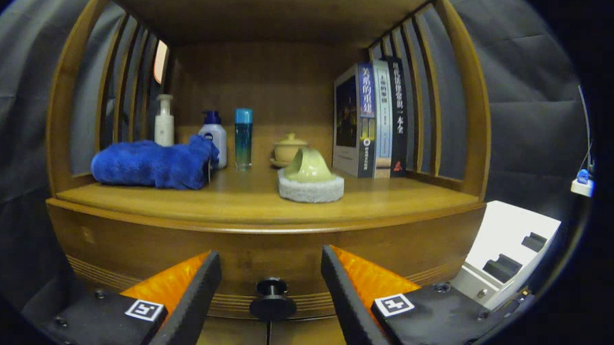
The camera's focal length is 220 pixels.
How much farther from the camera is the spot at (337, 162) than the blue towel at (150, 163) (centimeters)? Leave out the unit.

29.4

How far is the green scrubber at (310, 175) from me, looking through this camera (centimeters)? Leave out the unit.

24.5

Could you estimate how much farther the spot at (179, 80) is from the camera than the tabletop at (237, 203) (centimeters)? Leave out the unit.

25.3

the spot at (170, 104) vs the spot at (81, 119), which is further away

spot at (81, 119)

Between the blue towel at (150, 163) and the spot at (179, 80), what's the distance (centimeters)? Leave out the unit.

39.3

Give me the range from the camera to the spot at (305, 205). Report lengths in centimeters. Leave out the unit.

23.3

